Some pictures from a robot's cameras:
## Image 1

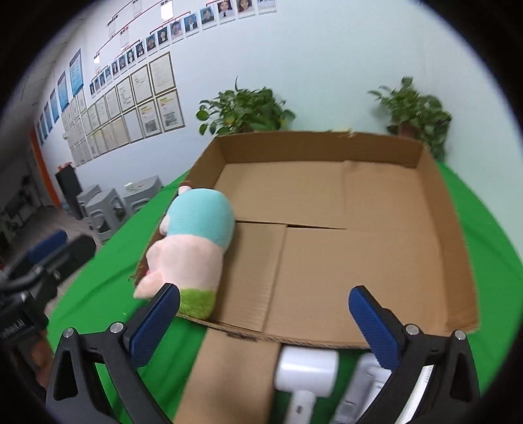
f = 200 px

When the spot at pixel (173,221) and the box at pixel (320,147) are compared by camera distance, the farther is the box at pixel (320,147).
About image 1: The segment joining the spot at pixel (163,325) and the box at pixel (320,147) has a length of 39.2cm.
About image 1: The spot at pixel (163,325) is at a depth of 8.0cm.
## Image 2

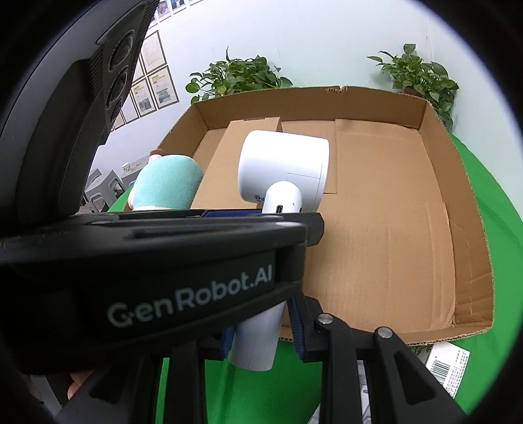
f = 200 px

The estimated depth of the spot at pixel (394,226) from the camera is 21.0cm.
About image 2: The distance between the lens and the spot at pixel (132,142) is 158.1cm.
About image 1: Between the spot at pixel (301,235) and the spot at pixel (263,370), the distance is 20.4cm.
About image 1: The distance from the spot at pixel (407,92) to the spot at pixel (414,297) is 102.4cm.
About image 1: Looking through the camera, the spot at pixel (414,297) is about 20.6cm away.
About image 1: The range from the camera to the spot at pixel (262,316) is 24.0cm.
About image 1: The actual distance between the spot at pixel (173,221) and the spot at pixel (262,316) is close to 16.9cm.
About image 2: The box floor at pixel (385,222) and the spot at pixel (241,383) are 25.1cm apart.
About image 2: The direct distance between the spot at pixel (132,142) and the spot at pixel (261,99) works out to 192.8cm.
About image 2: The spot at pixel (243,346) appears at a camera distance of 9.1cm.
